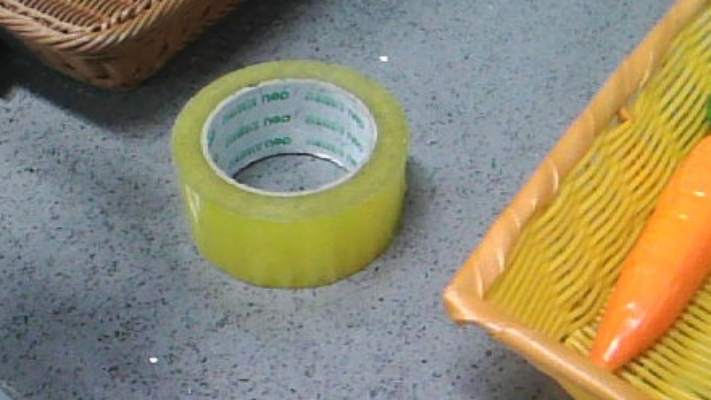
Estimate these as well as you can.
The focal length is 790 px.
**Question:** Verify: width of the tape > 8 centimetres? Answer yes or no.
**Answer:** yes

